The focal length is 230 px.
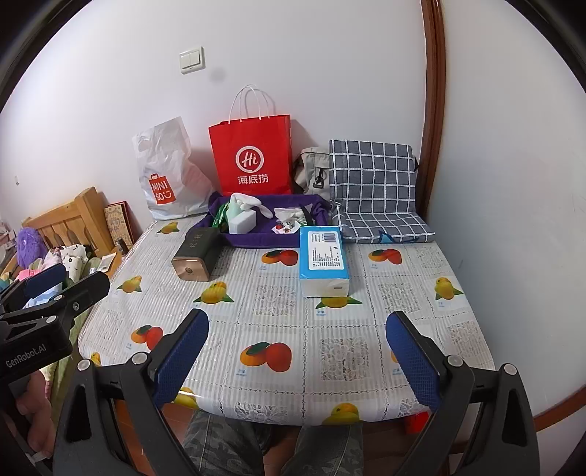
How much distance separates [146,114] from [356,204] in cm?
82.2

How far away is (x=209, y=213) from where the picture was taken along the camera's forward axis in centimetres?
63.2

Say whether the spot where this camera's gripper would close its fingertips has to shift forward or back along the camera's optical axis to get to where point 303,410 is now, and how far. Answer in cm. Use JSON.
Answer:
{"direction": "forward", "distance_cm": 13.3}

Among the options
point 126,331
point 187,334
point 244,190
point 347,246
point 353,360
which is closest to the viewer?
point 187,334

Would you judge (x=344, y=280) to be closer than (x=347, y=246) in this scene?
Yes

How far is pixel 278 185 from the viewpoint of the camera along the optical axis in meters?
0.672

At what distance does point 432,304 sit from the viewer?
38.3 centimetres

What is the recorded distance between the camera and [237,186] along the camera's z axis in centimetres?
67.6

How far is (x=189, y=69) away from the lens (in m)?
0.505

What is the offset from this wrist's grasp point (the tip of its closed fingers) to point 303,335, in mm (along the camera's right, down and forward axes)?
(9, 109, 233)

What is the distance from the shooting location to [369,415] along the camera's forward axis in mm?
252

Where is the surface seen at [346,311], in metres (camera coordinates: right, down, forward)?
(0.089, 0.113, 0.394)

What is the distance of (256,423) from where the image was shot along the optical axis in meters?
0.363

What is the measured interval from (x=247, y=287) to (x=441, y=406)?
1.414 feet

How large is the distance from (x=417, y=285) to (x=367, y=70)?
654mm

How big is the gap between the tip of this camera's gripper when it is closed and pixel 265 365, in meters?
0.246

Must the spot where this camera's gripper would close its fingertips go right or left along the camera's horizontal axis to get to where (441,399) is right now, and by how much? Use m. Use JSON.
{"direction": "right", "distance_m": 0.047}

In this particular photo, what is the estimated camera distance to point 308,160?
25.13 inches

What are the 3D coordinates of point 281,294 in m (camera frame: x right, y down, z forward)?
(-0.031, 0.089, 0.434)

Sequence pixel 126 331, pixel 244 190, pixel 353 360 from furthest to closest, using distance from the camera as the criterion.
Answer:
pixel 244 190, pixel 126 331, pixel 353 360

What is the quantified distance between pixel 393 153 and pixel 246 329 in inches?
23.64

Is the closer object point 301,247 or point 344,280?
point 344,280

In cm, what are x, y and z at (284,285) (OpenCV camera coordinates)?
(-2.6, 7.3, 45.5)

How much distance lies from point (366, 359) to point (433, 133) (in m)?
0.738

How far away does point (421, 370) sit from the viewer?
0.069 m

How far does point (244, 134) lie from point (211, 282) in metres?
0.414

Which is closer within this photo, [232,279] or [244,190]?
[232,279]
